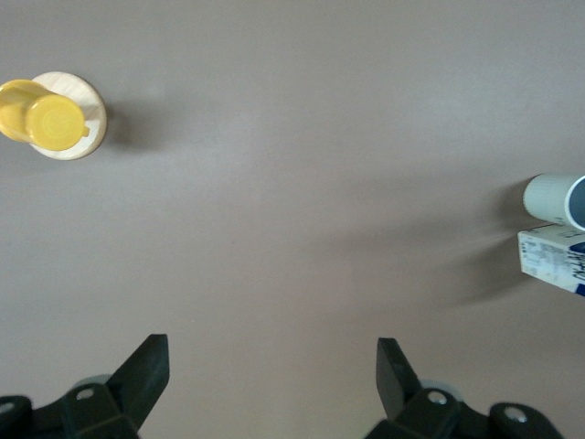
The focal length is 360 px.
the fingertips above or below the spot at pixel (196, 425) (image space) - above
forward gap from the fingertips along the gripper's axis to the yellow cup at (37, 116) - 244mm
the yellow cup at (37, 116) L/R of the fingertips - left
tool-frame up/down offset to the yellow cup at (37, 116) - up 161mm
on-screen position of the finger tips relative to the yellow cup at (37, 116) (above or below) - below
